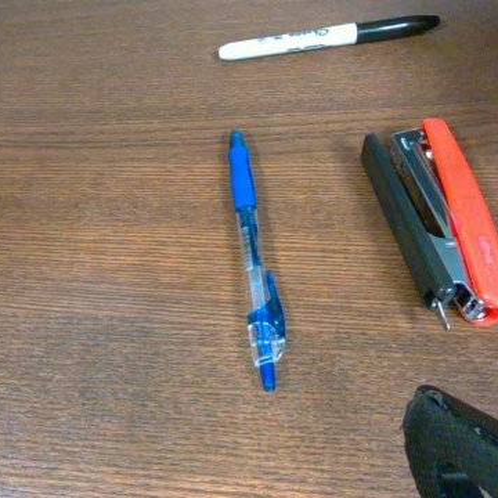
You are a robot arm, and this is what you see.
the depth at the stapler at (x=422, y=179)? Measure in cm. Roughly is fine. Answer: 21 cm
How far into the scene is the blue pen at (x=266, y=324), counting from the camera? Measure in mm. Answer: 193 mm
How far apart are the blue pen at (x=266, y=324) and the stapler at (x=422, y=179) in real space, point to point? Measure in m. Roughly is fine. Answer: 0.10 m
